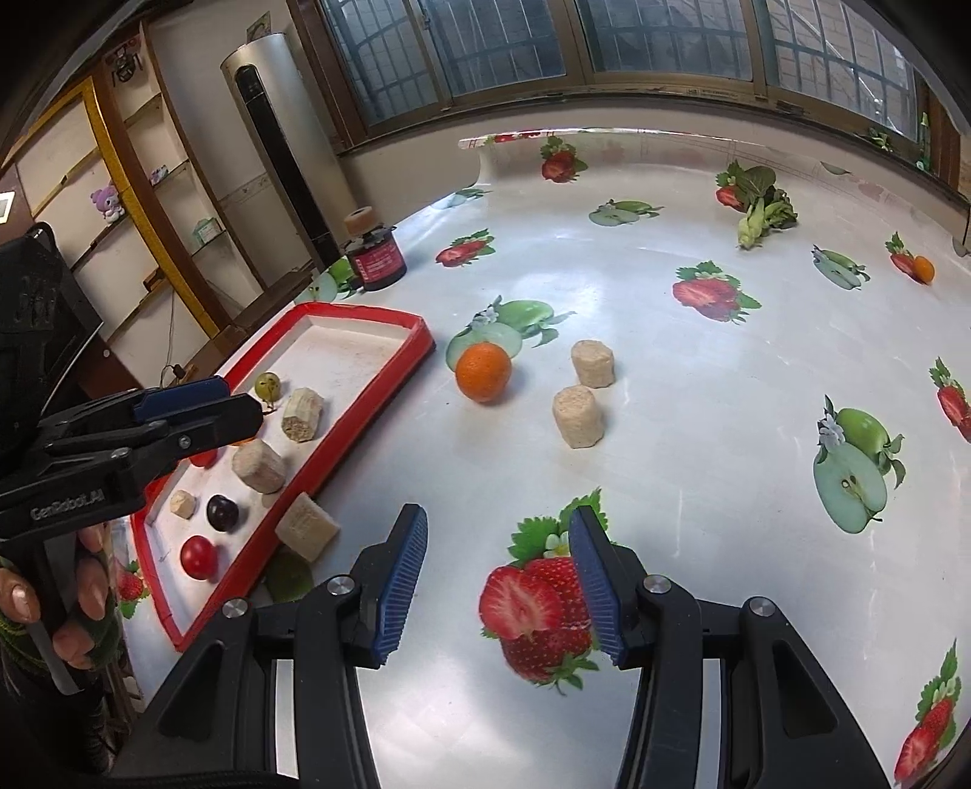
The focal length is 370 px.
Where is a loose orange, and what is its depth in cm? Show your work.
Position in the image: (484, 372)
Edge pixels: (468, 397), (498, 346)
Apparent size = sqrt((498 - 468)^2 + (397 - 346)^2) = 59 px
Real size: about 3.6 cm
Depth = focal length * real size / apparent size = 370 * 3.6 / 59 = 22.6 cm
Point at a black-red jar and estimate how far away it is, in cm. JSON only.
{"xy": [375, 258], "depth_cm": 36.3}
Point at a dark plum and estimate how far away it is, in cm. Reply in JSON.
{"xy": [223, 511], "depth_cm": 21.0}
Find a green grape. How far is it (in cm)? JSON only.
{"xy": [267, 384], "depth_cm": 28.5}
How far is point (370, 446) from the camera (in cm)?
24.0
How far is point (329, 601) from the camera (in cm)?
6.9
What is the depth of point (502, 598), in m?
0.16
